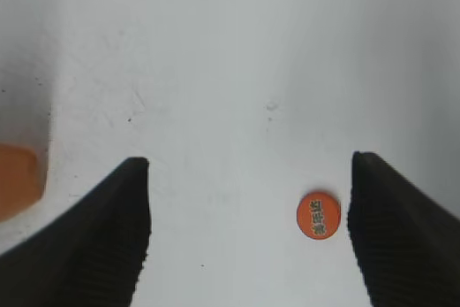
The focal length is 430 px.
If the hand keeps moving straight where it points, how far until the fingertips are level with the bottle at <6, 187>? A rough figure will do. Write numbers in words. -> Sixteen centimetres.
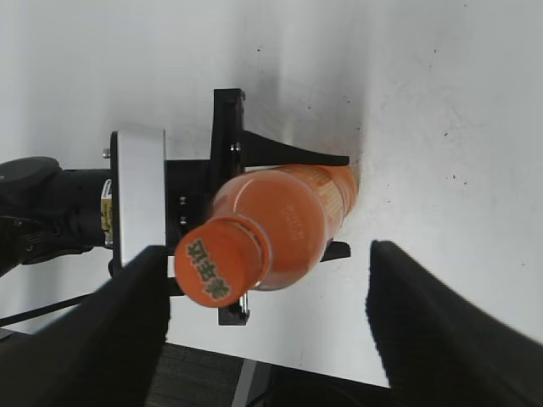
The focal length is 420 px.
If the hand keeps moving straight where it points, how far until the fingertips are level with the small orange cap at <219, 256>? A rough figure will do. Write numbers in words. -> Two centimetres.
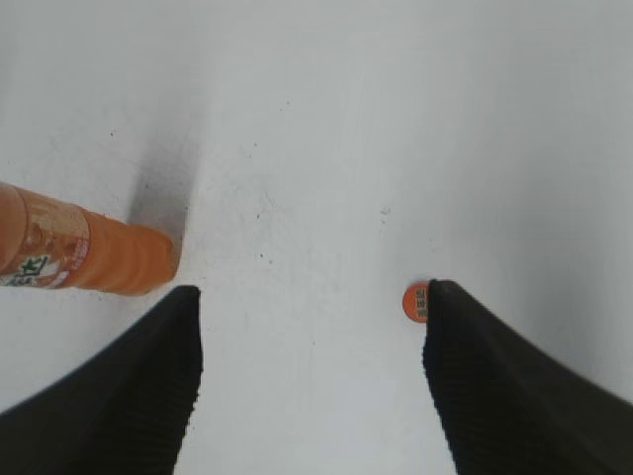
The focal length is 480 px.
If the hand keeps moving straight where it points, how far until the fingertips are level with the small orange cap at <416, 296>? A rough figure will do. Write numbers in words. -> Twenty-one centimetres.
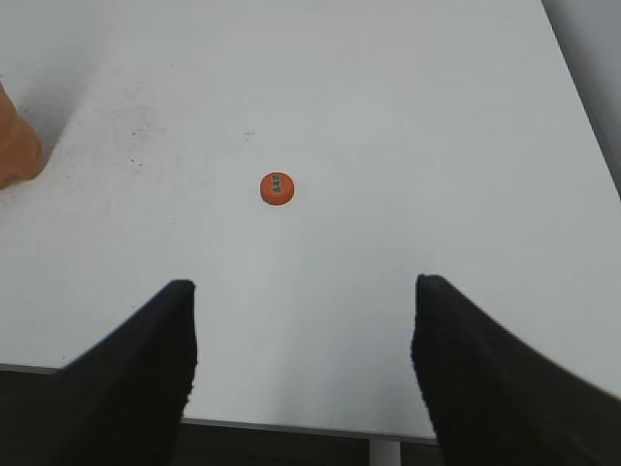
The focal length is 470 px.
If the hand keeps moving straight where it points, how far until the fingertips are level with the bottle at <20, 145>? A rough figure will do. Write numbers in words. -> Twenty-nine centimetres.
